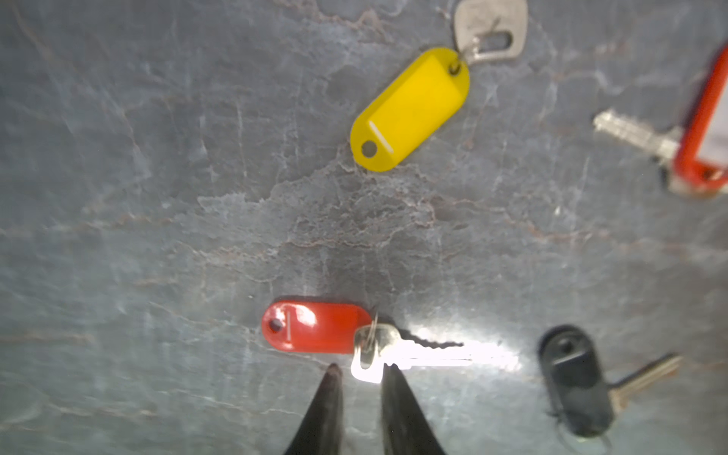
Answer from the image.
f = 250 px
Q1. How long is the red-tagged key at x=302, y=326 please? Tell me briefly.
A1. 4.2 cm.

Q2. Not the length, the width: how wide is the red-tagged key at x=302, y=326? Tell me briefly.
A2. I'd estimate 2.2 cm.

